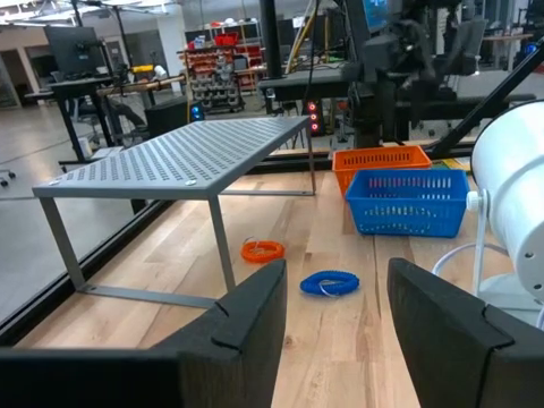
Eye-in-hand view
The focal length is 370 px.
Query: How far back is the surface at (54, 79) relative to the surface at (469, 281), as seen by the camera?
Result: Roughly 3232 millimeters.
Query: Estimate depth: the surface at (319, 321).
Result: Roughly 345 millimeters.
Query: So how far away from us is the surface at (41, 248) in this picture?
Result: Roughly 2590 millimeters.
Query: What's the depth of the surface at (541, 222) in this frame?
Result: Roughly 207 millimeters.
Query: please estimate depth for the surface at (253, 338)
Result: Roughly 65 millimeters.
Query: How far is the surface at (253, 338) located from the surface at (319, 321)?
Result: Roughly 298 millimeters.
